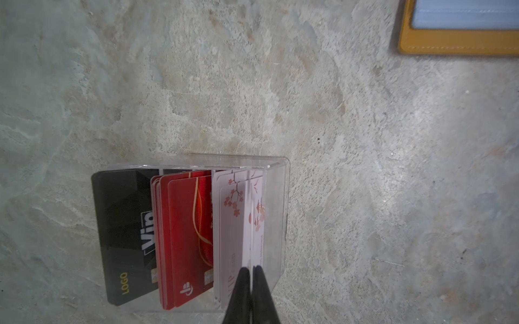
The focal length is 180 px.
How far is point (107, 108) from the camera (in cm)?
17.9
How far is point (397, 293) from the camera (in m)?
0.162
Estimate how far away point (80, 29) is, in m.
0.169
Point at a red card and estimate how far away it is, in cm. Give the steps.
Location: (188, 191)
Edge pixels: (189, 178), (194, 297)
Size in the image = √((194 - 189)² + (297 - 178)²) = 119 px
Real size ≈ 8.4 cm
Depth = focal length × real size / size in the image = 180 × 8.4 / 119 = 12.7 cm
